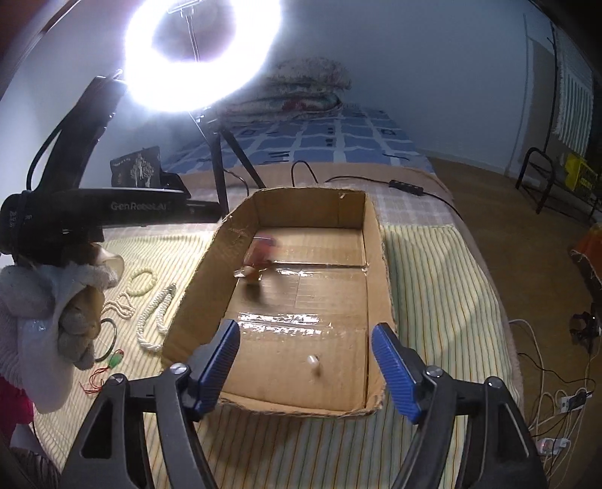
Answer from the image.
| closer: the blue checked bedspread at column 339, row 139 or the box at column 376, row 263 | the box |
| closer: the point at column 374, row 230 or the point at column 304, row 143 | the point at column 374, row 230 |
| closer: the point at column 399, row 210 or the point at column 281, row 108 | the point at column 399, row 210 |
